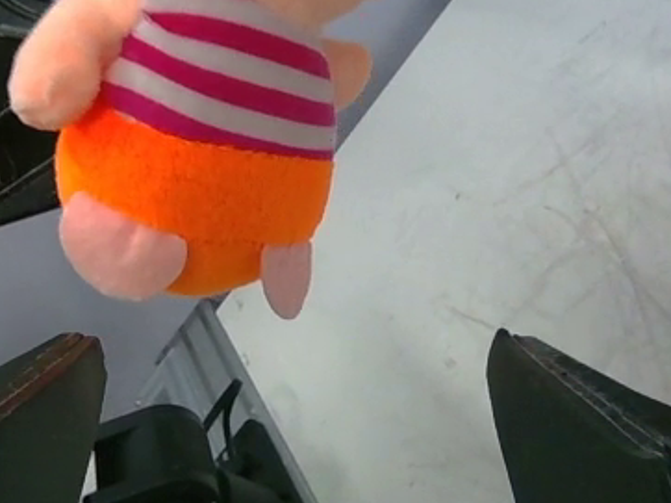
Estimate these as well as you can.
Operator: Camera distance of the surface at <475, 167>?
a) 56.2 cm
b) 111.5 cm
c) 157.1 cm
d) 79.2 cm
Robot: a)
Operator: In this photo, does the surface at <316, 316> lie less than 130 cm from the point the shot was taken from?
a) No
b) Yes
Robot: b)
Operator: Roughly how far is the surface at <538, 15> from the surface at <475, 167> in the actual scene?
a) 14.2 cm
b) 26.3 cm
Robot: a)
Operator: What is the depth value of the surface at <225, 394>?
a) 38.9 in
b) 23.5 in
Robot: b)
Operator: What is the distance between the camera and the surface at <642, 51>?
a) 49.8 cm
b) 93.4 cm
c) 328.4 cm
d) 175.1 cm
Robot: a)
